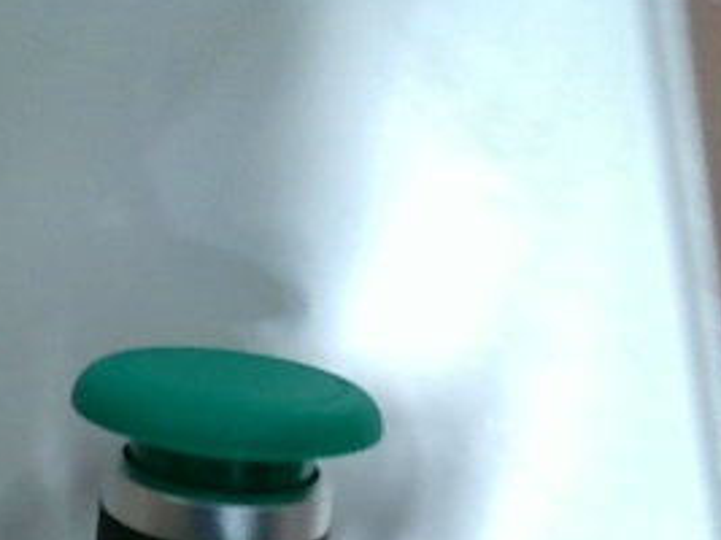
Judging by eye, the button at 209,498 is 5.2 inches from the camera.
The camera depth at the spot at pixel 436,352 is 8.5 inches.
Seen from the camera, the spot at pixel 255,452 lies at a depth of 5.3 inches.
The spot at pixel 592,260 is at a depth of 8.7 inches.
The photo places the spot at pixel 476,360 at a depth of 8.6 inches.
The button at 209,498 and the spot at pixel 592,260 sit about 4.5 inches from each other.
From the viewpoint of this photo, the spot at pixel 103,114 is 7.7 inches away.
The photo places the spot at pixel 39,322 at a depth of 7.7 inches.
